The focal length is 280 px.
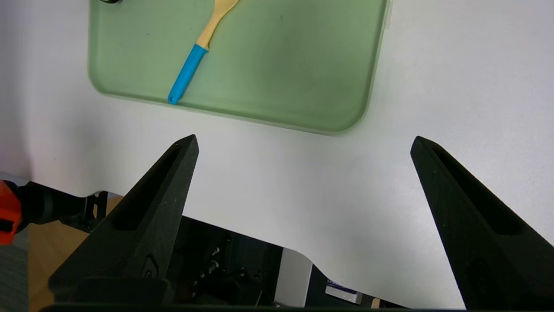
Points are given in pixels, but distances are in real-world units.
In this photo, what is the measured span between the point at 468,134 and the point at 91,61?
18.68 inches

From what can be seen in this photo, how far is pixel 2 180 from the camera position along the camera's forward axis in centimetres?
48.1

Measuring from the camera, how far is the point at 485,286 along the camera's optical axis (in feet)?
0.259

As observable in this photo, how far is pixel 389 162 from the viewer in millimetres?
290

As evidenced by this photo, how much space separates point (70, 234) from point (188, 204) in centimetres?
172.4

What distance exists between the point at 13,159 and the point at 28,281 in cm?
192.6

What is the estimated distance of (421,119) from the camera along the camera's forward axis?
0.911 feet

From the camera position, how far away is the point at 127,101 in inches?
15.18

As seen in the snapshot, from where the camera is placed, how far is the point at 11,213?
445 mm

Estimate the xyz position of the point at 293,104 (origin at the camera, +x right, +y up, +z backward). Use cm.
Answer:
(1.6, 6.1, -31.3)

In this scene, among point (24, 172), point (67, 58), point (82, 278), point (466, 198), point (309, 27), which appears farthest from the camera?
point (24, 172)

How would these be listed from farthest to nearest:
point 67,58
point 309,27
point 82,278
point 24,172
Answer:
point 24,172
point 67,58
point 309,27
point 82,278

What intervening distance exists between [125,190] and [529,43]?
19.42 inches

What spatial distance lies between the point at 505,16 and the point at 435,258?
0.774ft

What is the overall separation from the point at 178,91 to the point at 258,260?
0.307 meters

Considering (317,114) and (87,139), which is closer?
(317,114)

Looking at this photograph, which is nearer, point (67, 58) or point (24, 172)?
point (67, 58)

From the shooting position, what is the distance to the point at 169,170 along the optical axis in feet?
0.346

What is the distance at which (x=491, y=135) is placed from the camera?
261mm

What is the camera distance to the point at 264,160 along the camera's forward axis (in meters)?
0.332

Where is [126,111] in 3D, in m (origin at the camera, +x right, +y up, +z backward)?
(-0.211, 0.067, -0.388)

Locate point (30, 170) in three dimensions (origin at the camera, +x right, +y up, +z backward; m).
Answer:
(-0.413, -0.017, -0.463)

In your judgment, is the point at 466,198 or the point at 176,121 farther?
the point at 176,121
